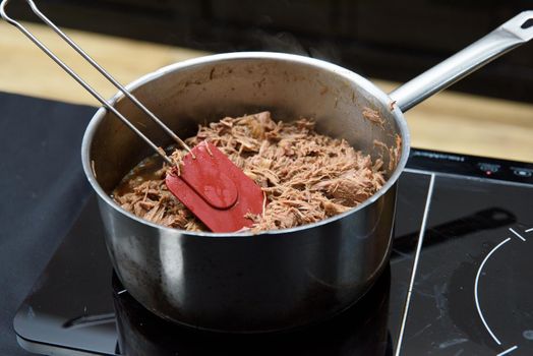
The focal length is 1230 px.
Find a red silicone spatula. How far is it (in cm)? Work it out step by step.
Position in the image: (215, 189)
Opposite edges: (182, 163), (251, 221)
Size in pixels = sqrt((251 - 182)^2 + (221 - 163)^2) = 90 px
Actual size ≈ 5.6 cm
Depth = focal length * actual size / size in pixels = 1230 * 5.6 / 90 = 76.5 cm
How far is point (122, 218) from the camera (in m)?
0.689
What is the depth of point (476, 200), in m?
0.833
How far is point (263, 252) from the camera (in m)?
0.680
